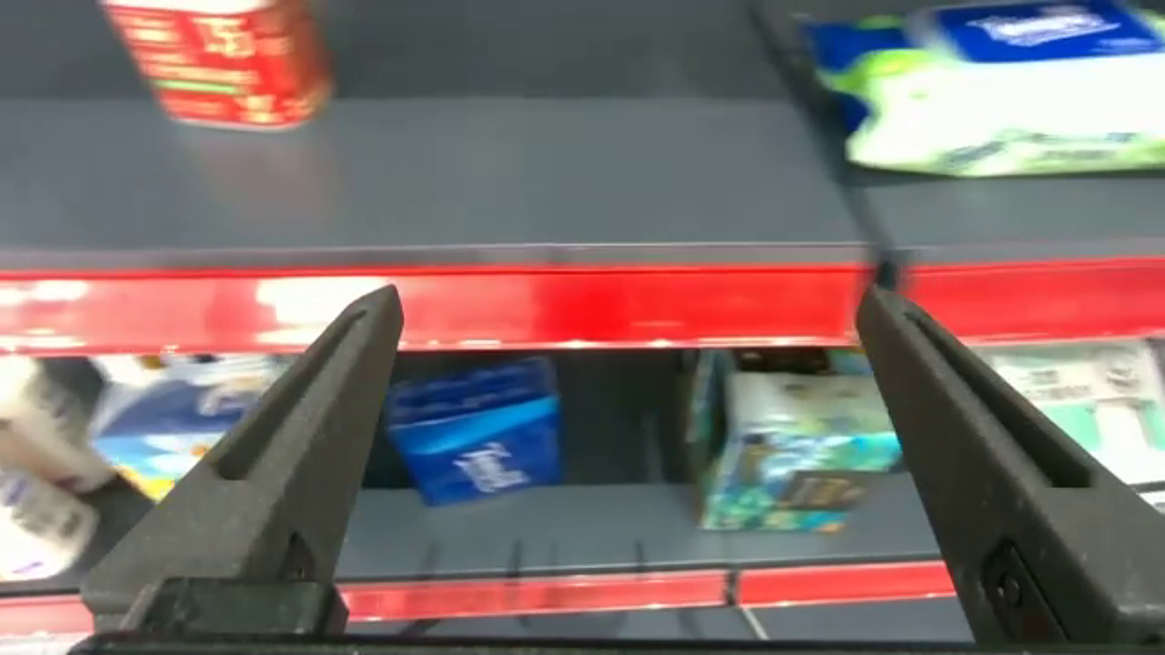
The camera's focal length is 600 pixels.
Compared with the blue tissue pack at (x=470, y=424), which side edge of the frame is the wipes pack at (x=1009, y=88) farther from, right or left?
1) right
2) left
2
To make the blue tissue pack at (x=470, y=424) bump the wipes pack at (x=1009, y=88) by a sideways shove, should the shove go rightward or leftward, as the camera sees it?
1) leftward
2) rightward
2
